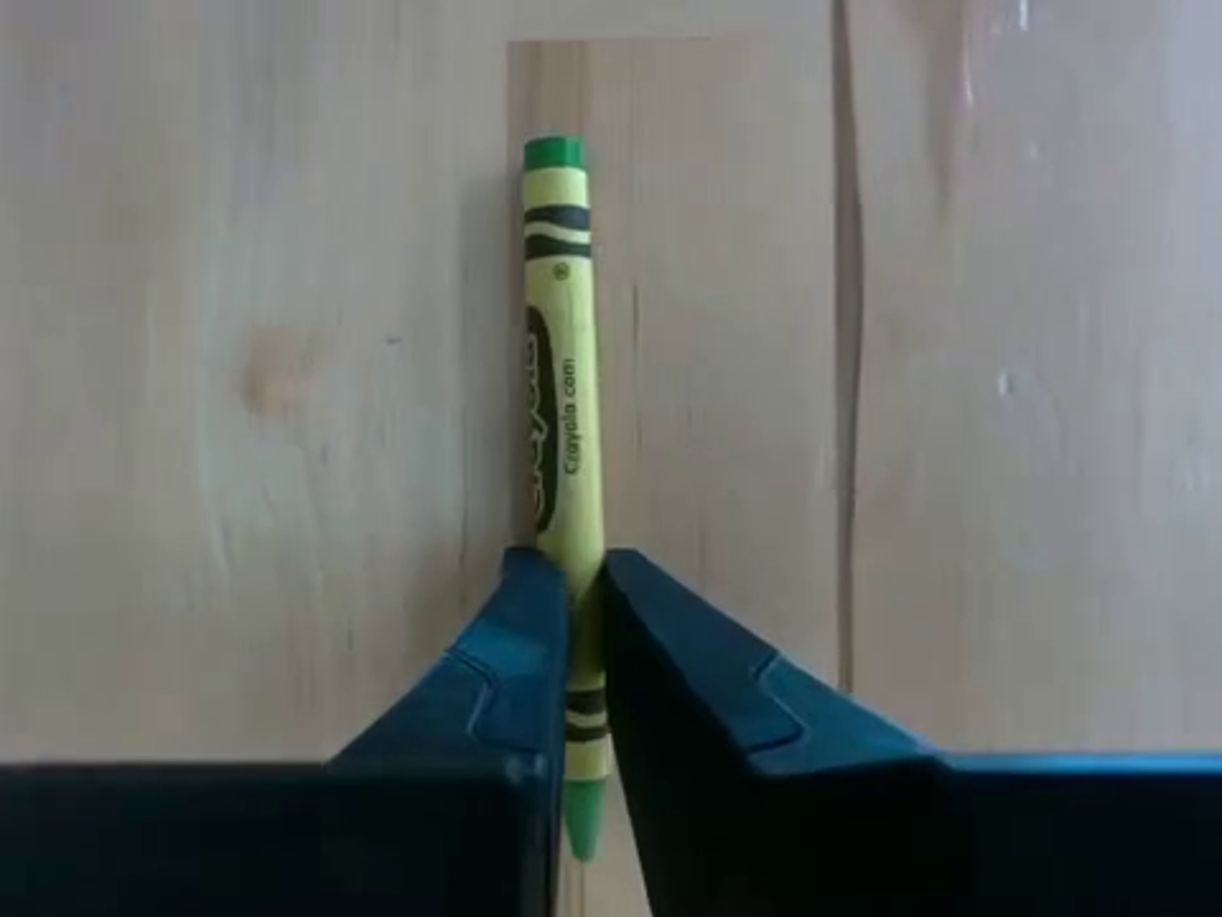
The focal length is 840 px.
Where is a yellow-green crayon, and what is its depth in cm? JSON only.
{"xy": [561, 322], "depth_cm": 9.1}
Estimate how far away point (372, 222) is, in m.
0.094
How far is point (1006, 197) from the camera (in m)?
0.093
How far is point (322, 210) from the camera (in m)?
0.094
